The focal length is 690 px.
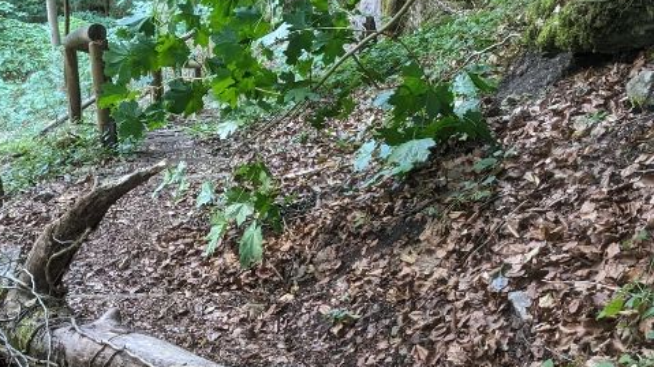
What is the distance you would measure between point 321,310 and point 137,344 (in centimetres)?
134

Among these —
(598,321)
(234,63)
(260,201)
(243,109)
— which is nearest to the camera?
(598,321)

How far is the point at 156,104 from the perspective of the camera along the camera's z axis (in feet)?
14.1

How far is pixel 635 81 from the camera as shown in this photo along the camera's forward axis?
14.8 feet

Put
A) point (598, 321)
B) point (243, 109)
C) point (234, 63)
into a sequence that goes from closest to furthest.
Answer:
point (598, 321)
point (234, 63)
point (243, 109)

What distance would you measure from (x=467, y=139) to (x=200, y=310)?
2.32m

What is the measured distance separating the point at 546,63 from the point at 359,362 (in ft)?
9.41

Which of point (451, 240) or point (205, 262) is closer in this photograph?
point (451, 240)

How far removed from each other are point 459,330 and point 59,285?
264 centimetres

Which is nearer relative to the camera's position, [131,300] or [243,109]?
[131,300]

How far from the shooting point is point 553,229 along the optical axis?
3932 millimetres

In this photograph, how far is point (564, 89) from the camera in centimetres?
506

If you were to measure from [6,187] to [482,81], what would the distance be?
6.37 meters

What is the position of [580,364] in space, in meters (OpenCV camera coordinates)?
(1.13, 0.81, 3.02)

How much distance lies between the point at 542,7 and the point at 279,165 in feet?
8.95

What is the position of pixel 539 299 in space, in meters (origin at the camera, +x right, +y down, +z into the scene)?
(1.11, 0.60, 3.54)

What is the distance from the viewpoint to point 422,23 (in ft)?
25.9

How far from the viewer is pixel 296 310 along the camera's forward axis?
184 inches

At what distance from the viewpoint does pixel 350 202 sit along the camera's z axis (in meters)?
5.32

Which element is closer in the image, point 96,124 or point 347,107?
point 347,107

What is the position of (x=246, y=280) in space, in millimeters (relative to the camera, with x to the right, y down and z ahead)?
(-609, 739, 5193)

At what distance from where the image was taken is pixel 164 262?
5.86 metres

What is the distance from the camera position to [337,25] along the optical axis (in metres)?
4.62
